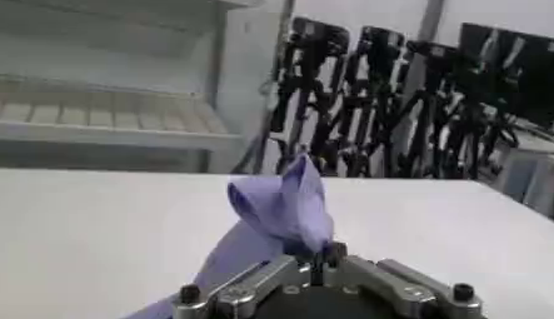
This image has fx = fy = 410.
What's the depth to the point at column 270, row 51? 1404 mm.
How far back from the lens is the point at column 432, row 28? Roughly 1946 mm from the viewpoint.
The point at column 151, row 189 vs the point at column 535, row 185, which is nearer the lens? The point at column 151, row 189 is in front.
Please determine how far apart the point at column 270, row 51 and the point at column 151, row 189 are. It's about 936 mm.
Report the point-to-point distance between the point at column 221, row 130 and the point at column 535, row 185. About 1414 mm apart.
Can you tell how far the point at column 171, row 138 is from the camera? I'd say 998 mm.
